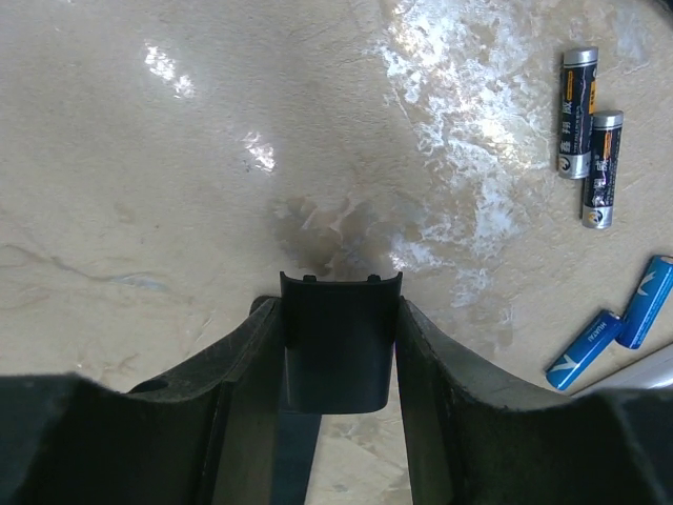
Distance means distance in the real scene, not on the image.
the spot at (502,18) to the spot at (652,150) dist:
76 millimetres
the spot at (369,80) depth value:
139 millimetres
the spot at (407,24) / the spot at (369,80) distance:
20 millimetres
range to the spot at (482,469):
61 millimetres
depth reading for the spot at (407,24):
131 millimetres
viewer distance to the spot at (400,203):
160 millimetres
depth of the spot at (652,150):
151 millimetres
